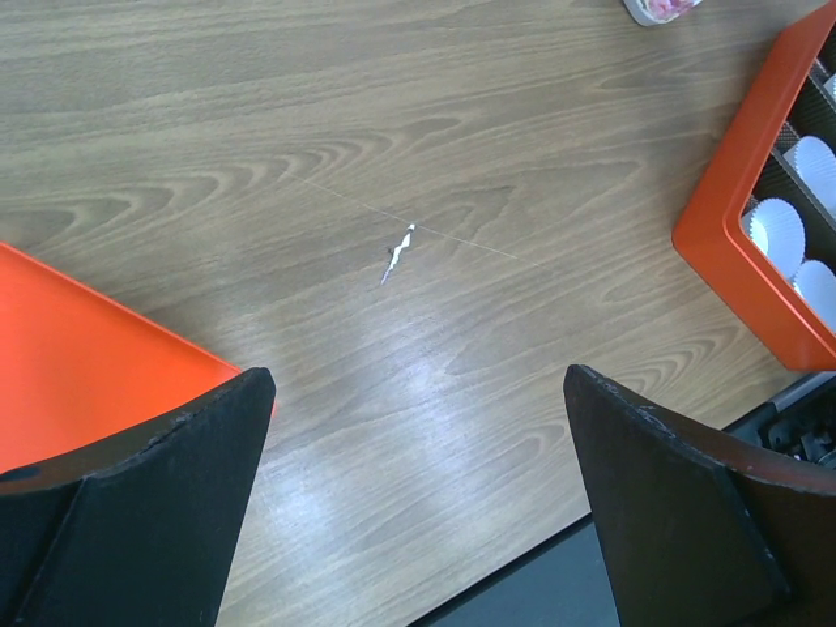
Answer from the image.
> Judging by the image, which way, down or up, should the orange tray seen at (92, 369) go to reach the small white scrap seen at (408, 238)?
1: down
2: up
2
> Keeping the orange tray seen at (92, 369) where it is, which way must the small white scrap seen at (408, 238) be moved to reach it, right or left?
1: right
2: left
2
